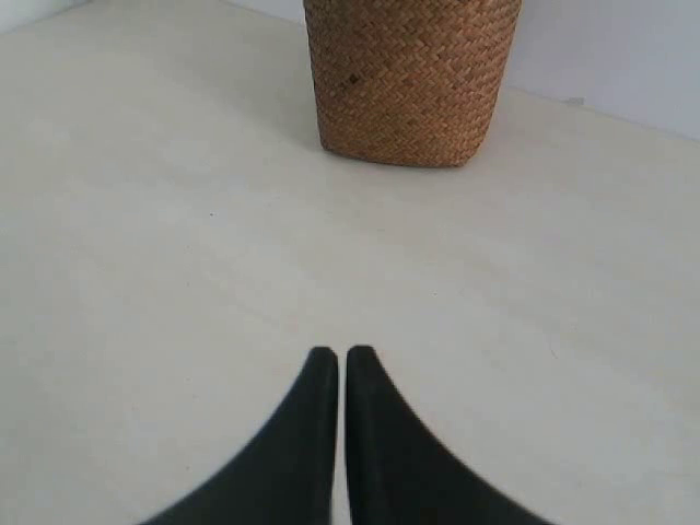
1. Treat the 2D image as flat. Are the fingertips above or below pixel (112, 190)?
below
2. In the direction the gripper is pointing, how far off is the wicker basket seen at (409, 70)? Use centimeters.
41.3
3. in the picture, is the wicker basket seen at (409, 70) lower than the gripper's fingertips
no
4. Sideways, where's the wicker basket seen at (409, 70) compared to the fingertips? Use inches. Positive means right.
2.4
